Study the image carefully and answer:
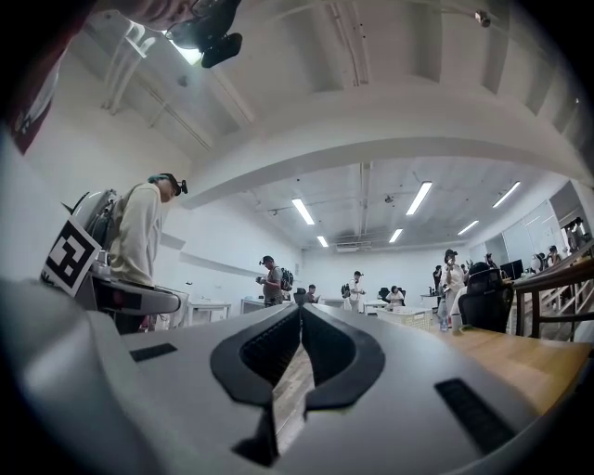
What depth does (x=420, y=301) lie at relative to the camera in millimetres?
4270

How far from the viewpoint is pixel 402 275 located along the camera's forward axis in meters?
4.942

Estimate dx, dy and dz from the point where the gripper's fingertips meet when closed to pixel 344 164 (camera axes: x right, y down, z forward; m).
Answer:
(0.387, -0.668, 1.016)

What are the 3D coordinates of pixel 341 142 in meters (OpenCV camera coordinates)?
(0.314, -0.732, 0.968)

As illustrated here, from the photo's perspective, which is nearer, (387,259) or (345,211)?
(345,211)

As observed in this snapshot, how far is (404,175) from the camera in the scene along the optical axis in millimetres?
2798

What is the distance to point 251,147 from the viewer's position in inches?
55.44

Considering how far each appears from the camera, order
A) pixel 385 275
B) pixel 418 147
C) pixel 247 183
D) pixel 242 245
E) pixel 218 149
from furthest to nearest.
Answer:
pixel 385 275, pixel 242 245, pixel 218 149, pixel 247 183, pixel 418 147

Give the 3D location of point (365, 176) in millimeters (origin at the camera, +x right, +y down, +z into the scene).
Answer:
(1424, -1298, 2835)

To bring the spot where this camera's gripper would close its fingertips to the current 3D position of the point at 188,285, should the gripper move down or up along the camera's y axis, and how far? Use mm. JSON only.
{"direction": "down", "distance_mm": 799}

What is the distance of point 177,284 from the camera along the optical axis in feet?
5.690

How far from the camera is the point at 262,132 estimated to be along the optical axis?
145.4 cm

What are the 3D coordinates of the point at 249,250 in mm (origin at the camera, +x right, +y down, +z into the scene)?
(-1350, 418, 3487)

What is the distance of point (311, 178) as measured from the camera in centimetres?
301.3

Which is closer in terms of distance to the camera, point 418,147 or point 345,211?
point 418,147

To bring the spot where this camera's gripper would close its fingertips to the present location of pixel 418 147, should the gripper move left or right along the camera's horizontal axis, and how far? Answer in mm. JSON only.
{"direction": "right", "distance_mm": 948}

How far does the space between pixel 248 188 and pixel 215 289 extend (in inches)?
86.48

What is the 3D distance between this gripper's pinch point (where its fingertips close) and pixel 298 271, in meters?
6.445

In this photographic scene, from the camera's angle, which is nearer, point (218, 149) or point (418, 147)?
point (418, 147)

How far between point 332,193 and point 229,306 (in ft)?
11.014

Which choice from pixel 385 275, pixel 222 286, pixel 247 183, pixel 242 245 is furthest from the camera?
pixel 385 275

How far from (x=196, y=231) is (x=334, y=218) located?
12.766 ft

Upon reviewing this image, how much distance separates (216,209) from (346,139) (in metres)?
2.637

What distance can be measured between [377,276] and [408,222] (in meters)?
2.588

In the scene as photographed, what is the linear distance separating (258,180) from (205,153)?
1650 mm

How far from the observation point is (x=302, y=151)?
1.079 meters

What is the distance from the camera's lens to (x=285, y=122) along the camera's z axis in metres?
1.345
